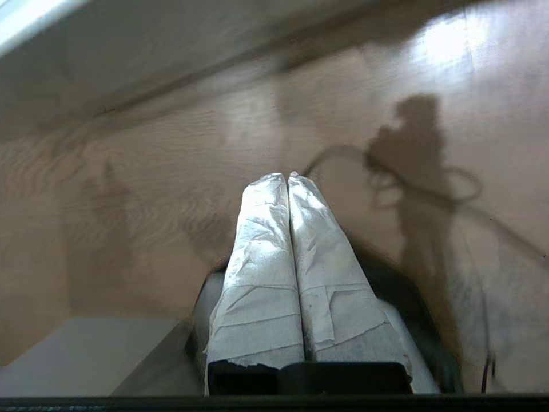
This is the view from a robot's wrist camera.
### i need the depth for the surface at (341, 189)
Around 821mm.

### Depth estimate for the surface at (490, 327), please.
It's roughly 805mm from the lens.

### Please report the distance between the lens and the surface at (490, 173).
Its depth is about 699mm.

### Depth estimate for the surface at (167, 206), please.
Depth: 1034mm.

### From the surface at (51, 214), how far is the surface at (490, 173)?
That's roughly 1308mm.

